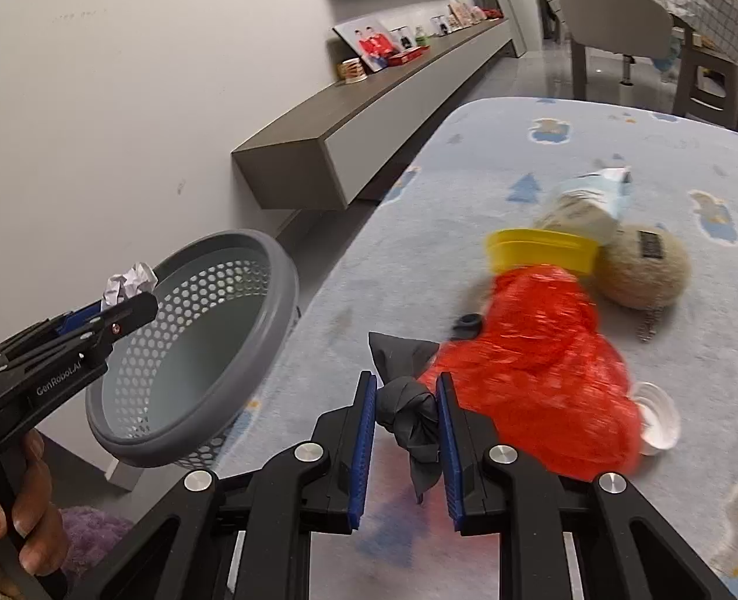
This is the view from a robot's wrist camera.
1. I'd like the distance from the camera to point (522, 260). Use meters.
0.189 m
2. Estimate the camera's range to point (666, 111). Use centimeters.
130.7 cm
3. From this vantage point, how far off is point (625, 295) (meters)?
0.183 m
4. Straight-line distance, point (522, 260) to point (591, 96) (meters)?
2.163 m
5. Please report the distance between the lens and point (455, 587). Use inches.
5.0 in
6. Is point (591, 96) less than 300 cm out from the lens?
yes
